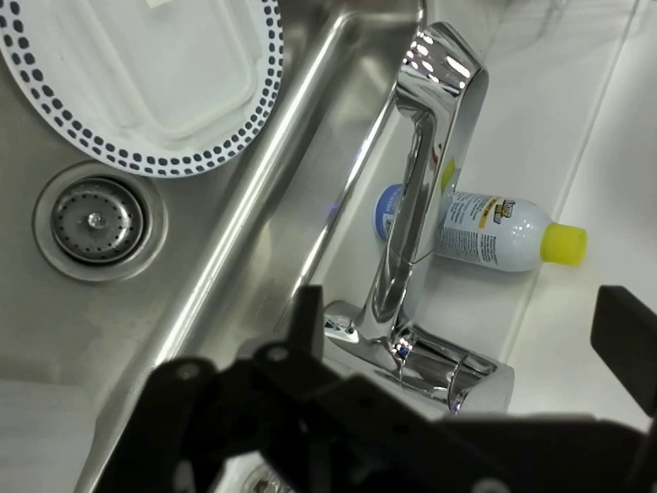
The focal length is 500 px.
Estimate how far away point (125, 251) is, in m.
0.492
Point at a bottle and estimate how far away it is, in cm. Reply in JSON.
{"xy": [499, 235], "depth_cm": 43.3}
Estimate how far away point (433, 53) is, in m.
0.295
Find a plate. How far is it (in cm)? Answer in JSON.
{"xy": [147, 76], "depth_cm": 46.5}
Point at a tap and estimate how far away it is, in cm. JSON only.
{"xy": [442, 83], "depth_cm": 29.5}
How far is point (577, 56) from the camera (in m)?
0.554
